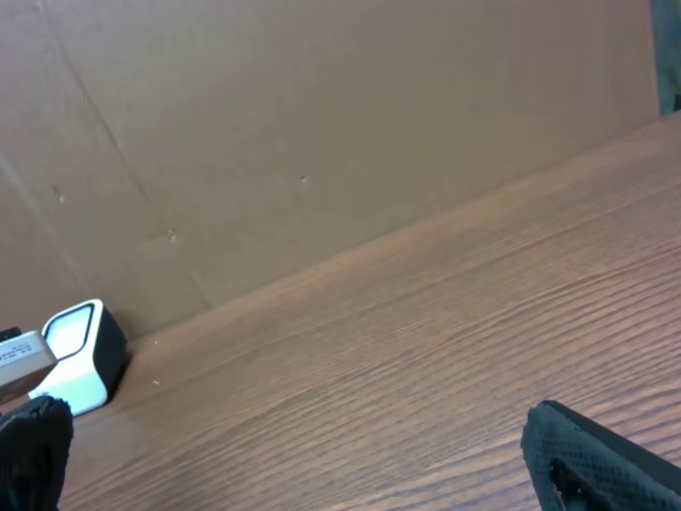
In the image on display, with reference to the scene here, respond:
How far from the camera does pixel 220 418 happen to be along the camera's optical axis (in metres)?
0.425

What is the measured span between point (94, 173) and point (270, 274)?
266 mm

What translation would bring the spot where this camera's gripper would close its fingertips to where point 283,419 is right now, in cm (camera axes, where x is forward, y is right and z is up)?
(30.0, -4.3, -10.7)

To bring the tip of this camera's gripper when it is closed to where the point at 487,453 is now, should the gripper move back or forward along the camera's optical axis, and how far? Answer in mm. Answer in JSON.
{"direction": "forward", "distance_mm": 204}

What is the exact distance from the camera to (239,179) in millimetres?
595

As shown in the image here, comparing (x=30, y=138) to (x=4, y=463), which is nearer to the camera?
(x=4, y=463)

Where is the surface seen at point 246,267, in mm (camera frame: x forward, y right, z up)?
(642, -134, -17)

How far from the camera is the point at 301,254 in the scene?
647 millimetres

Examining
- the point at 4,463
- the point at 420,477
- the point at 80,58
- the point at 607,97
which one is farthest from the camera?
the point at 607,97

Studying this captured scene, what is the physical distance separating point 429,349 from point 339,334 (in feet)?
0.346

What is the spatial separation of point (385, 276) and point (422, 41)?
0.949ft

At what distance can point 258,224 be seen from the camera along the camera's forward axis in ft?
2.040

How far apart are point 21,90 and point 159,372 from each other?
37.5cm

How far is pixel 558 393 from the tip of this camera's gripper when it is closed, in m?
0.279

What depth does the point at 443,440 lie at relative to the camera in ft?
1.046

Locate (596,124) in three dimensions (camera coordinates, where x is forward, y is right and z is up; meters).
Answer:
(0.640, 0.343, 0.177)

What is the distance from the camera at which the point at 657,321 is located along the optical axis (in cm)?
34.5

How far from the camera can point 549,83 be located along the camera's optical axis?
2.000ft

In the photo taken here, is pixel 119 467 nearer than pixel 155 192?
Yes

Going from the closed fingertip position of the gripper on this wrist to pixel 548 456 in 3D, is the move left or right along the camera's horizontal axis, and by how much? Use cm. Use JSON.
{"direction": "right", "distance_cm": 4.6}

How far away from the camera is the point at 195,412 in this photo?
0.448 metres

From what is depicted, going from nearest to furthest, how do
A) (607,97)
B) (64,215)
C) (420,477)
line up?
(420,477) → (64,215) → (607,97)

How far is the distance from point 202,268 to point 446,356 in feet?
1.238

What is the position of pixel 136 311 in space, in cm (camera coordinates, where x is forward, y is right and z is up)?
(64.4, -29.4, -8.1)

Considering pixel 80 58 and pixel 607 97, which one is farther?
pixel 607 97

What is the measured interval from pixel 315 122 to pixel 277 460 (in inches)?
15.75

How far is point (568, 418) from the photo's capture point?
8.5 cm
